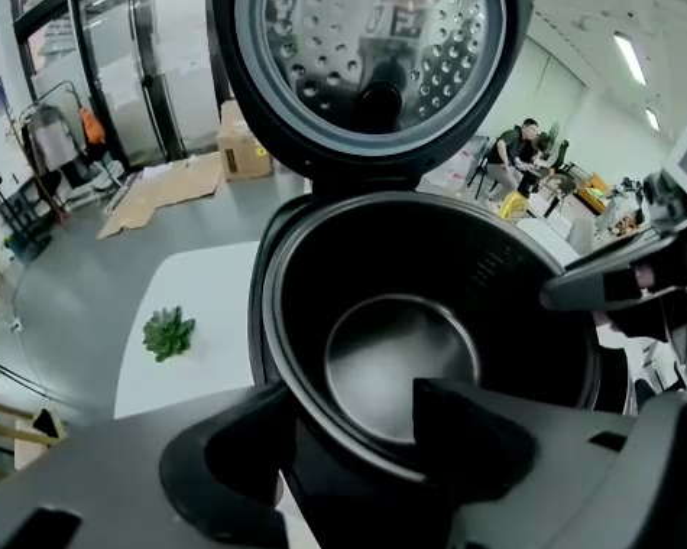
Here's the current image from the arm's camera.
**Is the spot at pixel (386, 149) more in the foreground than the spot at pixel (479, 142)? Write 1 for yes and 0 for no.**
1

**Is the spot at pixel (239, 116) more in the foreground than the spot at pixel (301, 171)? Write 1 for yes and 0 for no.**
0

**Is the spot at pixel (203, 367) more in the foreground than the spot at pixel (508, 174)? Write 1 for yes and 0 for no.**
1

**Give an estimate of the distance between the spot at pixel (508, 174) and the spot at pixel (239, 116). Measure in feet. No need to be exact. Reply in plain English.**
Roughly 10 ft.

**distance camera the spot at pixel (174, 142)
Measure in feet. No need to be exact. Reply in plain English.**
It's roughly 7 ft from the lens.

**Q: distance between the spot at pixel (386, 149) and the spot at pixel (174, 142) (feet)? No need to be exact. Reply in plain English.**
Close to 11 ft.

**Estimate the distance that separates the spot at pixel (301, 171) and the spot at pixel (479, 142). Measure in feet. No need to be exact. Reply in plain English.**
That's roughly 11 ft.

